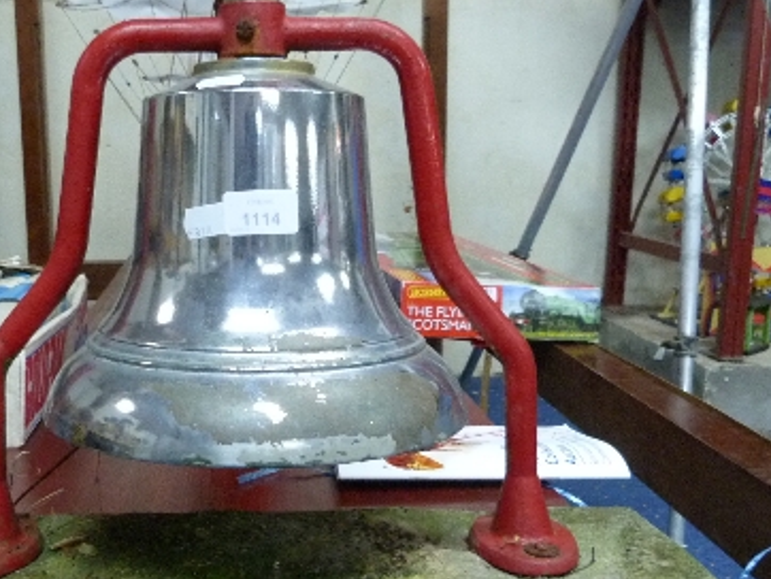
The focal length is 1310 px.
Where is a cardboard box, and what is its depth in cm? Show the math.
Position in the image: (501, 284)
Endpoints: (382, 269), (601, 316)
Apparent size = √((601 − 382)² + (316 − 269)²) = 224 px
Actual size ≈ 28.1 cm
Depth = focal length × actual size ÷ apparent size = 1310 × 28.1 ÷ 224 = 164.3 cm
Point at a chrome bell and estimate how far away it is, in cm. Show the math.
Position in the image: (256, 292)
Endpoints: (252, 58), (256, 462)
Apparent size = √((256 − 252)² + (462 − 58)²) = 404 px
Actual size ≈ 26.1 cm
Depth = focal length × actual size ÷ apparent size = 1310 × 26.1 ÷ 404 = 84.6 cm
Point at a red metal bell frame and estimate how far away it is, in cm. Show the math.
Position in the image: (237, 39)
Endpoints: (33, 288), (473, 282)
Apparent size = √((473 − 33)² + (288 − 282)²) = 440 px
Actual size ≈ 29.7 cm
Depth = focal length × actual size ÷ apparent size = 1310 × 29.7 ÷ 440 = 88.4 cm
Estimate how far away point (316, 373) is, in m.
0.802
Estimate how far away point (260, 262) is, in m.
0.852
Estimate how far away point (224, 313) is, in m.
0.837
